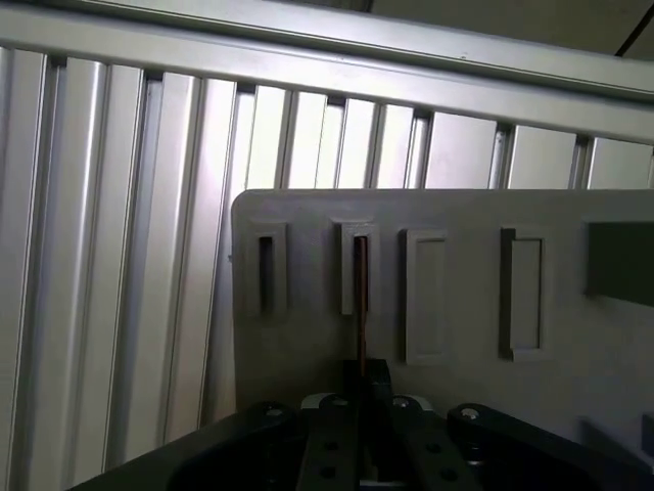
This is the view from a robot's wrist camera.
Work out how far the grey fixture at (459,358) is from the surface at (340,225). In inches, please. -> 3.2
Give me the range from the camera to the surface at (340,225). In inches, please. -> 6.6
The grey fixture at (459,358) closer than 4 inches to the lens? Yes or no? -> no
Give me the depth of the surface at (403,91). In inches, please. -> 7.1
